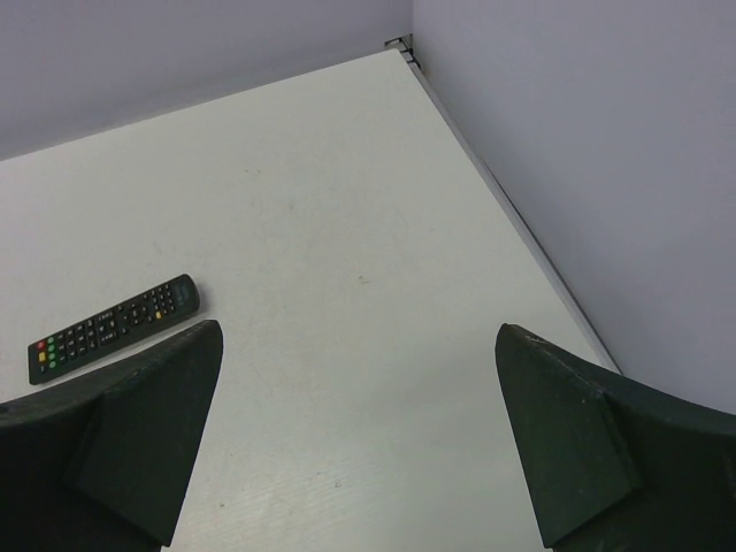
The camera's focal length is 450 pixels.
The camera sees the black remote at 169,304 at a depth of 18.4 inches.
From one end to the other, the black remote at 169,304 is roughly 7.3 inches.
